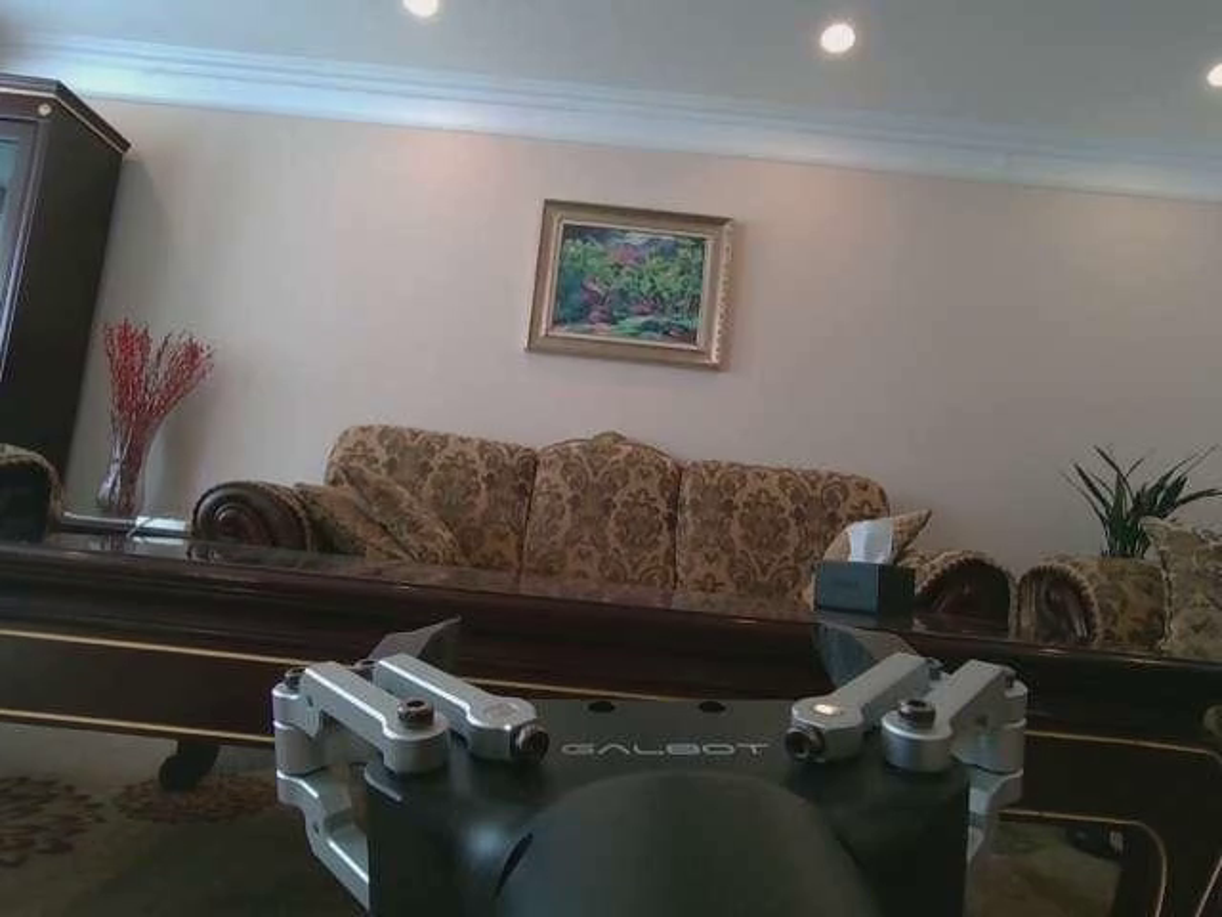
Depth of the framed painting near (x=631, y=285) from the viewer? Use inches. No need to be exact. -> 120 inches
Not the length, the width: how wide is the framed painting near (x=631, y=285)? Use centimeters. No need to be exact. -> 79 centimeters
